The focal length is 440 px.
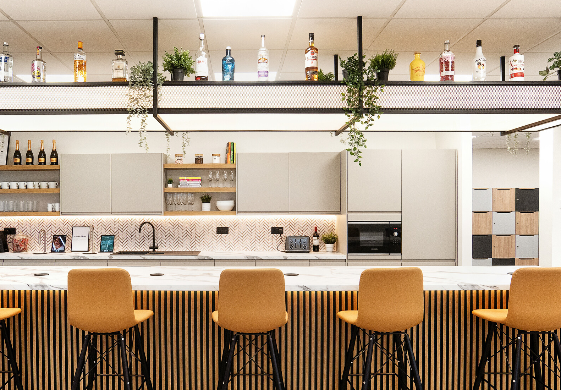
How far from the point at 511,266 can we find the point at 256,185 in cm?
296

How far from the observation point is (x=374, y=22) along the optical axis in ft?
11.1

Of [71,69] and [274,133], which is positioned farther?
[274,133]

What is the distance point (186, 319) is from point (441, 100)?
241cm

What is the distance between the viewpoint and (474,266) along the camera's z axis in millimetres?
3877

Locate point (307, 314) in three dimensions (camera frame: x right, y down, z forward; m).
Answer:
(0.19, 0.84, 3.05)

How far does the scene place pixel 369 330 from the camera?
8.81 ft

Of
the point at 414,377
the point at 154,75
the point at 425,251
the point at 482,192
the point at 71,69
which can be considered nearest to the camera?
the point at 414,377

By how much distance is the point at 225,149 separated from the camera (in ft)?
19.9

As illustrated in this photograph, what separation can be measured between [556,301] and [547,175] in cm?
277

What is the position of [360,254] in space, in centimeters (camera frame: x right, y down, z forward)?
(95, 73, 538)

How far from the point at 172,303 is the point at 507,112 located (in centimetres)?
276

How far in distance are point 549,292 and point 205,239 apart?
4.10m

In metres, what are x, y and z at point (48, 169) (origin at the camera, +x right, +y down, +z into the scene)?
(-3.03, -0.33, 5.64)

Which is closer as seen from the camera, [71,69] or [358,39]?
[358,39]

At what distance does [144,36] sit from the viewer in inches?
138

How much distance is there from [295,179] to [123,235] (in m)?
2.40

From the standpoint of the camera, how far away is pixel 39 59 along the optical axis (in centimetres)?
341

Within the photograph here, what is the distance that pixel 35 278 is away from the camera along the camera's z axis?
9.47 feet

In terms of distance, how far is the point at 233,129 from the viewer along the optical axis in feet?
12.6

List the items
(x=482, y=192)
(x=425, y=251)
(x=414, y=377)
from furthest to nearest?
(x=482, y=192)
(x=425, y=251)
(x=414, y=377)

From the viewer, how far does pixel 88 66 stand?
419 centimetres

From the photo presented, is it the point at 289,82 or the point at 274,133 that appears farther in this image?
the point at 274,133
